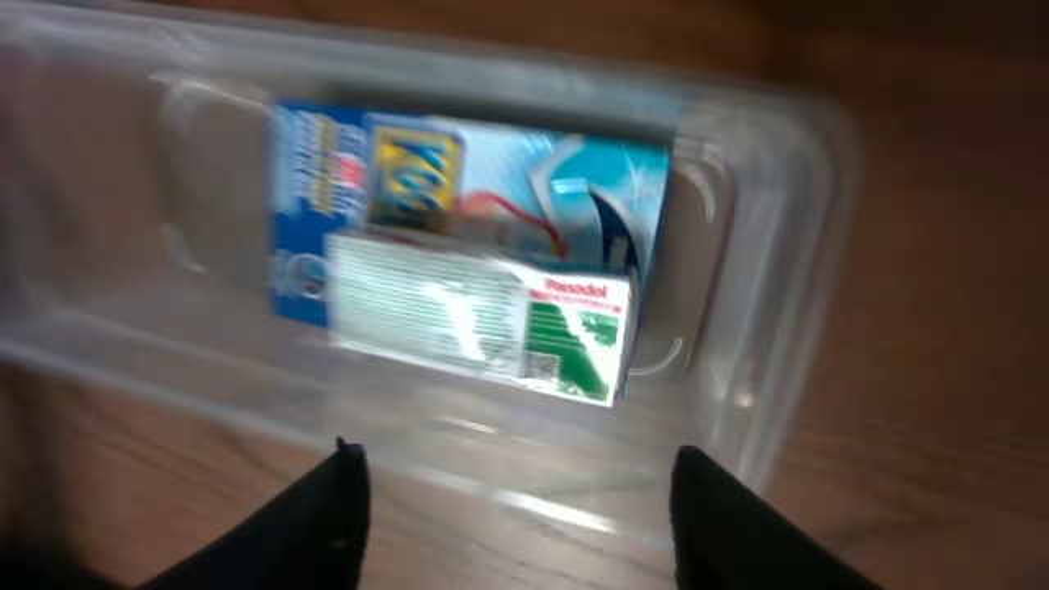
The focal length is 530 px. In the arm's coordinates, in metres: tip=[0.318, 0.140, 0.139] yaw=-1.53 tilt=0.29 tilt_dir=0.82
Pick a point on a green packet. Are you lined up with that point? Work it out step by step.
Green packet: at (443, 305)
Spot straight below the gripper: (579, 330)
Offset right in the image ≈ -0.050 m
Offset up in the image ≈ 0.007 m
Image right, in the arm's axes = (cos(yaw), sin(yaw)) = (cos(-1.53), sin(-1.53)) = (0.041, -0.999)
Image up, in the arm's axes = (-sin(yaw), cos(yaw)) = (0.999, 0.041)
Move = offset right × image right + offset up × image up = -0.050 × (0.041, -0.999) + 0.007 × (0.999, 0.041) = (0.005, 0.050) m
New position = tip + move = (0.318, 0.140) + (0.005, 0.050) = (0.323, 0.190) m
Length of the move = √(0.005² + 0.050²) = 0.050 m
Lined up (within 0.02 m)? 0.050 ≥ 0.02, so no
